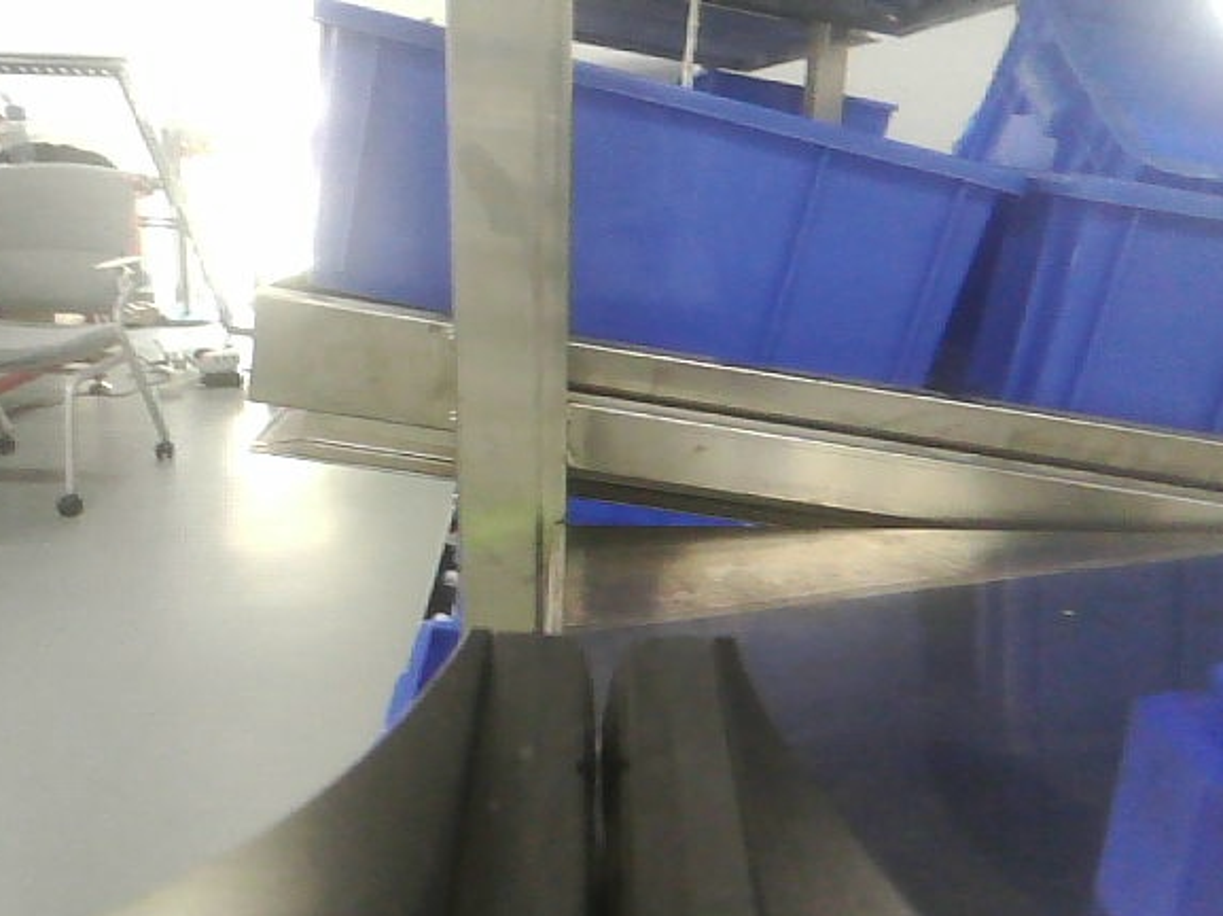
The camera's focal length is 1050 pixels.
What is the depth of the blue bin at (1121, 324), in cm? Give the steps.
Real span ≈ 14.6 cm
Edges: (1107, 414), (1145, 184)
Span in the image = sqrt((1145 - 1107)^2 + (414 - 184)^2) = 233 px
Distance = focal length * real span / span in the image = 1050 * 14.6 / 233 = 65.8 cm
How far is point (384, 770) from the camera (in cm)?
8.7
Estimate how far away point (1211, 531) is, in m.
0.648
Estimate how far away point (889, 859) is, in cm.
34.0
